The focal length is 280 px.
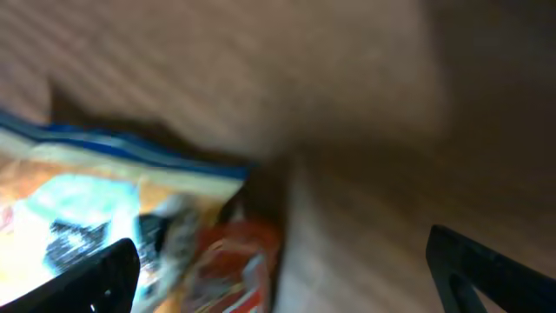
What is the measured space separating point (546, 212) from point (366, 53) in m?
0.101

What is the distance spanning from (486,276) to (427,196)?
61 millimetres

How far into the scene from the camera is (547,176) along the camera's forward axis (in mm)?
117

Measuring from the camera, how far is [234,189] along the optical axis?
0.407 feet

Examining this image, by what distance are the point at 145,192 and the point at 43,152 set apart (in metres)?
0.050

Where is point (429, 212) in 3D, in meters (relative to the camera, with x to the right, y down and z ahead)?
(0.068, 0.025, 0.124)

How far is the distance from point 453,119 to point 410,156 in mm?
24

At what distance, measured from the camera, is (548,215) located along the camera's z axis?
0.117m

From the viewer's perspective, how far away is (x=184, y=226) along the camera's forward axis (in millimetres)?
109

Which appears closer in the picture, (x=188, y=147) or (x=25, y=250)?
(x=25, y=250)

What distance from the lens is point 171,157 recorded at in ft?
0.432

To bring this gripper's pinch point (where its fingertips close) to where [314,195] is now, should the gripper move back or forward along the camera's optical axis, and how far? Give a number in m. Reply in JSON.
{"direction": "forward", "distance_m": 0.037}

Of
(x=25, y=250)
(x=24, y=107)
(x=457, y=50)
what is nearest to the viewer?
(x=25, y=250)

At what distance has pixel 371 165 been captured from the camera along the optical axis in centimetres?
12.8

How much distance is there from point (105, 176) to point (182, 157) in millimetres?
33

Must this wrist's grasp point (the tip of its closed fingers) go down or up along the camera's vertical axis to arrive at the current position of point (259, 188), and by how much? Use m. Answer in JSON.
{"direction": "up", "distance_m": 0.019}

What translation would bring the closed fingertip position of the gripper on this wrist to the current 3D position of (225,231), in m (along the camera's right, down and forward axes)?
(-0.019, -0.005, 0.015)

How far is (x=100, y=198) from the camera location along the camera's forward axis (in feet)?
0.365

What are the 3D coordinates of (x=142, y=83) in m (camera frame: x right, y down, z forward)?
(-0.069, -0.038, 0.146)

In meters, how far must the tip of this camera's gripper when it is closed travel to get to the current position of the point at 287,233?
0.039

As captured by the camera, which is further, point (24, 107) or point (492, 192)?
point (24, 107)

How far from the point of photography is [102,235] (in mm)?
105

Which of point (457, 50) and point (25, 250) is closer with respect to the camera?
point (25, 250)

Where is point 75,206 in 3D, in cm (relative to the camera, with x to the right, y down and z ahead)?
(-7.8, 2.0, 10.9)

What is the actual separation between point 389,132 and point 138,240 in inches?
4.46

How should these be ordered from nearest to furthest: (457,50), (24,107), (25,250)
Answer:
(25,250), (457,50), (24,107)

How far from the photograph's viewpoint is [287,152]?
134 millimetres
